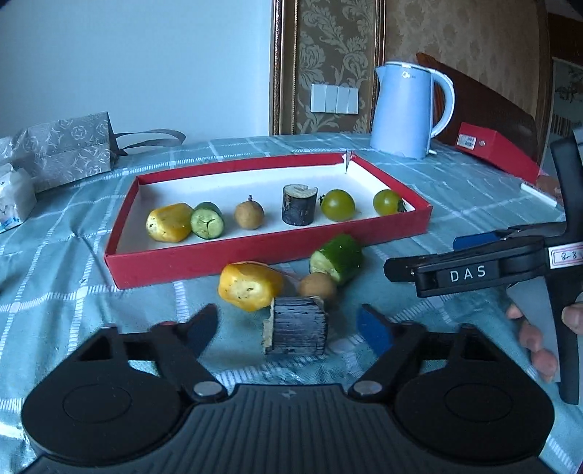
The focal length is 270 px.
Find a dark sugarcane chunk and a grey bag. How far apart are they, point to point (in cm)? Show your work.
Dark sugarcane chunk: at (298, 208), depth ≈ 27.1 cm
Grey bag: at (65, 158), depth ≈ 36.1 cm
Difference in the image plane ≈ 44.1 cm
Depth difference = 36.1 − 27.1 = 9.0 cm
Straight-line distance = √(difference in the image plane² + depth difference²) = √(44.1² + 9.0²) = 45.0 cm
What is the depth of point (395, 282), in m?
0.21
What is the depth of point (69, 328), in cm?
14.8
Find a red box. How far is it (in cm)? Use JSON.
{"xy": [480, 142], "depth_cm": 63.8}
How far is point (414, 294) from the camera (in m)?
0.20
